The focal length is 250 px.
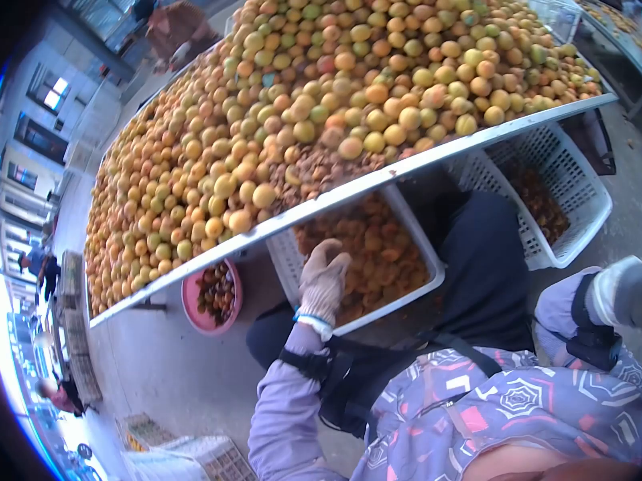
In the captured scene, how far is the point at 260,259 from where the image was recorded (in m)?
0.877

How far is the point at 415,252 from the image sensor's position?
64.7 cm

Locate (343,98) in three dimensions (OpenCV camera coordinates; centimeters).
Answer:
(3.8, -28.0, 42.7)

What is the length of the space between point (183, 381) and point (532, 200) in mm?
1886

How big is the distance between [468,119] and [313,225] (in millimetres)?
580

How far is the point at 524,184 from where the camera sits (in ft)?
2.079

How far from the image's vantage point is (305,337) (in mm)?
313

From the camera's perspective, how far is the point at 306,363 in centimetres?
30.0

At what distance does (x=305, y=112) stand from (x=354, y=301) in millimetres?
493

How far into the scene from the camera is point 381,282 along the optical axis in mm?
618

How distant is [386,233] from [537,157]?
642 mm

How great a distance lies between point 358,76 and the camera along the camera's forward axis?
440 mm

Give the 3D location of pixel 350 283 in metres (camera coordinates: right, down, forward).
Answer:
(0.078, 0.118, 0.665)

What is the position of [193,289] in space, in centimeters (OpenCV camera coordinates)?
(-59.6, 22.9, 101.9)

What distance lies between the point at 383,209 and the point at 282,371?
0.583 metres

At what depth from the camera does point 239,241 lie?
1.550 feet

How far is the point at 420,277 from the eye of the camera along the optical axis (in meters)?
0.648
